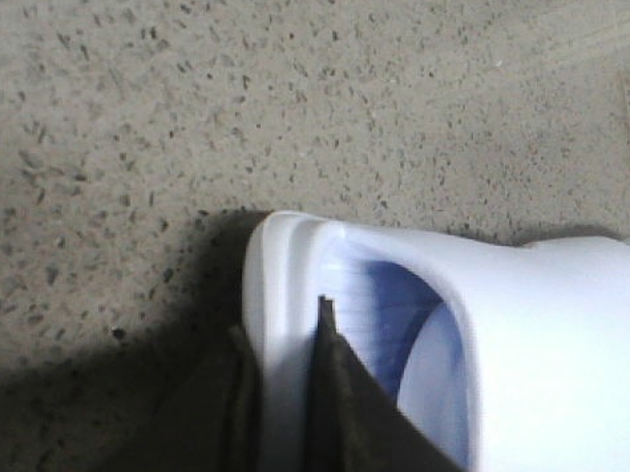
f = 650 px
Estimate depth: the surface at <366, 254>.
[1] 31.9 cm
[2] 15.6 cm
[2]
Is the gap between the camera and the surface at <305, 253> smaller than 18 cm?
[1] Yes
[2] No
[1]
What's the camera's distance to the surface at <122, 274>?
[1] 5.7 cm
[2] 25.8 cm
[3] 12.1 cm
[3]
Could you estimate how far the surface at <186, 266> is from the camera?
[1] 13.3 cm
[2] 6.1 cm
[1]
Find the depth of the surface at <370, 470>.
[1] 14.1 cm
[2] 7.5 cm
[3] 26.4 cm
[2]
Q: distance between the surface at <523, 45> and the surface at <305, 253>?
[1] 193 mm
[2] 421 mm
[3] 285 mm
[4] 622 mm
[1]
